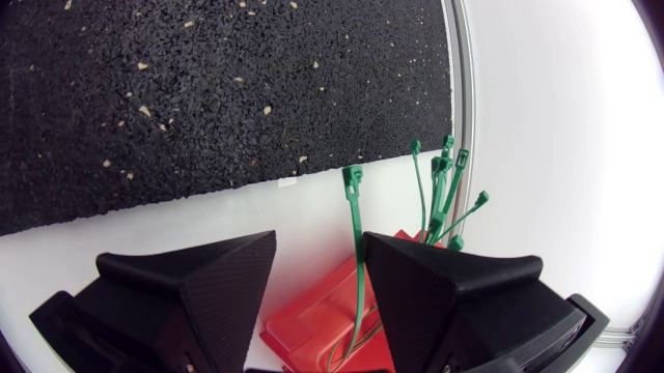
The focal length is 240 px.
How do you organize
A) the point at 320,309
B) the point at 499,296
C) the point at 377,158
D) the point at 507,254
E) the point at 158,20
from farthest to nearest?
the point at 507,254 > the point at 377,158 > the point at 320,309 > the point at 158,20 > the point at 499,296

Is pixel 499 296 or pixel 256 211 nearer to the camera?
pixel 499 296

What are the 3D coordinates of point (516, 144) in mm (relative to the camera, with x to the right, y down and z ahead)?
(387, -60, 351)

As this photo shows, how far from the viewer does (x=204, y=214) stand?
117mm

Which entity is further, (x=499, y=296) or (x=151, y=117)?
(x=151, y=117)

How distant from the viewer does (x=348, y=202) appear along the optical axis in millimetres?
200

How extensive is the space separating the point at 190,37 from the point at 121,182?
0.073 m

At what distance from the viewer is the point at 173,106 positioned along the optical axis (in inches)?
3.44

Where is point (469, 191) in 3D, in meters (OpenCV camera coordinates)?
(0.316, 0.035, 0.436)

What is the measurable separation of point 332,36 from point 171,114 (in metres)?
0.116

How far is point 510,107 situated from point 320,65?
43.5 centimetres

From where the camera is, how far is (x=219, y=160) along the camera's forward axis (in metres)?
0.108

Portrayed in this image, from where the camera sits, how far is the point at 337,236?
19.9cm

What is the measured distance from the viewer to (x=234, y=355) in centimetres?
6.7

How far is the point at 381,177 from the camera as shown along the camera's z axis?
0.231 m

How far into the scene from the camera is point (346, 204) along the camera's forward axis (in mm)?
199

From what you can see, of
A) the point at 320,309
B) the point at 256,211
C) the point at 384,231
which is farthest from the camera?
the point at 384,231

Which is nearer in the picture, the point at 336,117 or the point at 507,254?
the point at 336,117

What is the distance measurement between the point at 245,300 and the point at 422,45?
12.16 inches

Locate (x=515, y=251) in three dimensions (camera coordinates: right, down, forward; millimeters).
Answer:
(422, 168, 367)

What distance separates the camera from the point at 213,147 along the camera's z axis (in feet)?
0.343

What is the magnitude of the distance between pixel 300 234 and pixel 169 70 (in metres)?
0.136

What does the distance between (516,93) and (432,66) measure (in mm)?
249
